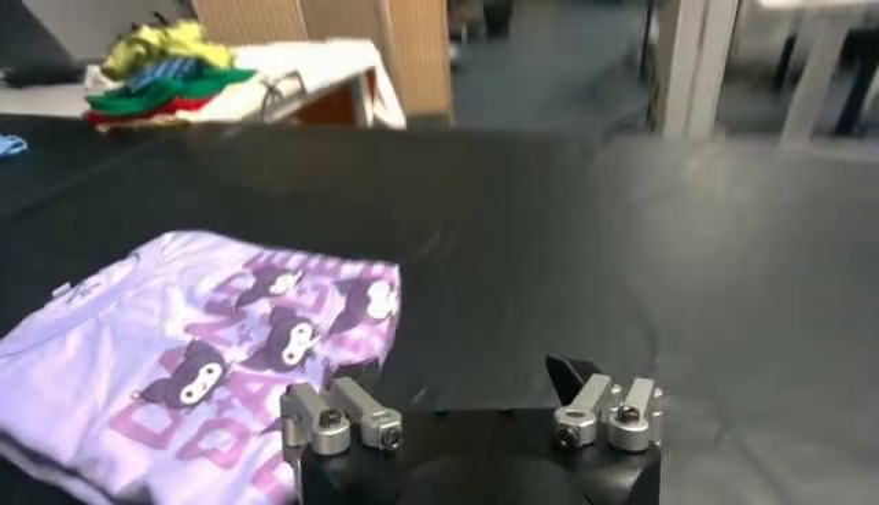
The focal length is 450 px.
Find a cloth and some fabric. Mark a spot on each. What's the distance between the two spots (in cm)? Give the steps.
Cloth: pixel (151, 365), depth ≈ 28.1 cm
Fabric: pixel (114, 104), depth ≈ 83.1 cm
Offset in the image plane ≈ 55.5 cm
Depth offset = 83.1 - 28.1 = 55.0 cm
Straight-line distance = sqrt(offset in the image plane^2 + depth offset^2) = sqrt(55.5^2 + 55.0^2) = 78.1 cm
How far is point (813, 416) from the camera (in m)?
0.236
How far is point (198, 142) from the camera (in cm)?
71.6
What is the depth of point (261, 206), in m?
0.508
